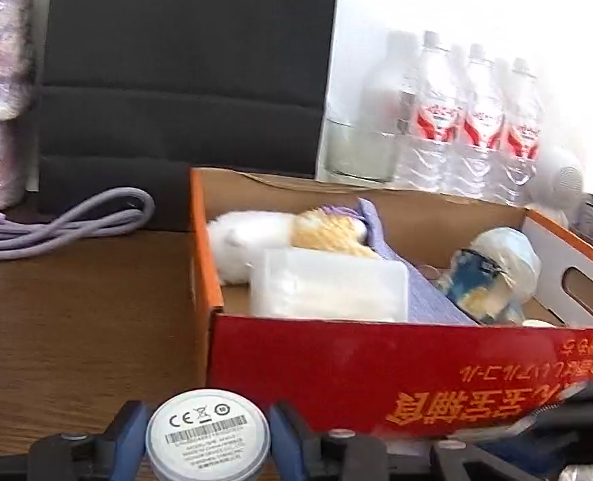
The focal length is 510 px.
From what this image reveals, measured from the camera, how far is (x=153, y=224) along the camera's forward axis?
1.425 feet

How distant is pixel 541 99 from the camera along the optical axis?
1.973ft

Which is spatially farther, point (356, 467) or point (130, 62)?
point (130, 62)

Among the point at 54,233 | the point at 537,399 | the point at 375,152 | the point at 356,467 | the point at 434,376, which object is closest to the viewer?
the point at 356,467

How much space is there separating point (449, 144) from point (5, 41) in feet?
1.52

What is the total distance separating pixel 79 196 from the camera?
0.42 metres

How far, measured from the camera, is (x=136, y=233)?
422mm

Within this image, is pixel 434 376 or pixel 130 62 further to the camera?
pixel 130 62

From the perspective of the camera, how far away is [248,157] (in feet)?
1.47

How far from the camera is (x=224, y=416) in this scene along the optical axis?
12.7cm

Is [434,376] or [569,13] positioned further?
[569,13]

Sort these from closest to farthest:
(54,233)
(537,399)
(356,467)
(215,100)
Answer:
(356,467) → (537,399) → (54,233) → (215,100)

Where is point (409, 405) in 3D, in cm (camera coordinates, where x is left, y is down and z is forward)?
(-5.4, 7.5, 22.3)

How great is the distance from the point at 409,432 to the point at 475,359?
0.05m

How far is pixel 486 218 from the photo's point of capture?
0.46 m

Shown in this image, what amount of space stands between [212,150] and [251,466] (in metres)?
0.35

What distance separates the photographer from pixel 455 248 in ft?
1.51

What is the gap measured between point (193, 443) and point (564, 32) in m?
0.69

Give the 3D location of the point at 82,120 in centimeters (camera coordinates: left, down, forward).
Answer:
(18.2, -10.9, 40.7)

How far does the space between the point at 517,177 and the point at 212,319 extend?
0.51m

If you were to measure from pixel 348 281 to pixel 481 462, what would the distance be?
18.6cm

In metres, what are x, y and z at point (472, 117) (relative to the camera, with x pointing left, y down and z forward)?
(-0.201, -0.140, 0.538)

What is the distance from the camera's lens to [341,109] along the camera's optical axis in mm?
563
